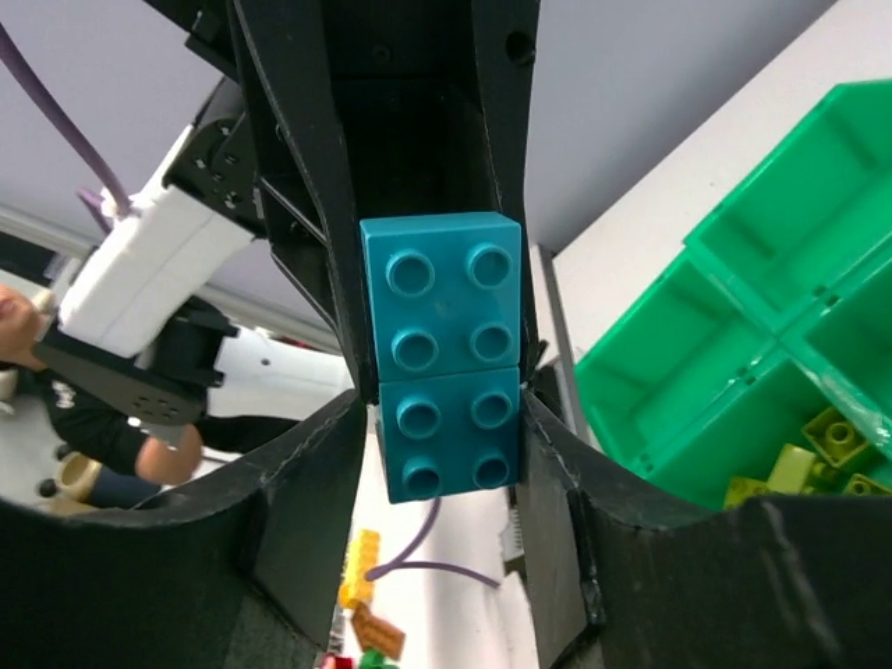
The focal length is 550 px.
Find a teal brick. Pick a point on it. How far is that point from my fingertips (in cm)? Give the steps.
Where the fingertips would meet: pixel (437, 399), depth ~ 14.9 cm
Teal brick: pixel (443, 349), depth ~ 11.8 cm
Ahead = object depth - fingertip depth = 11.8 - 14.9 = -3.1 cm
Right of the fingertips ~ 0.2 cm
Down from the fingertips ~ -1.5 cm
Straight-line distance = sqrt(ahead**2 + right**2 + down**2) = sqrt((-3.1)**2 + 0.2**2 + (-1.5)**2) = 3.4 cm
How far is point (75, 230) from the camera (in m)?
0.67
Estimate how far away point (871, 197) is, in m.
0.40
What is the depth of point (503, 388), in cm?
12.4
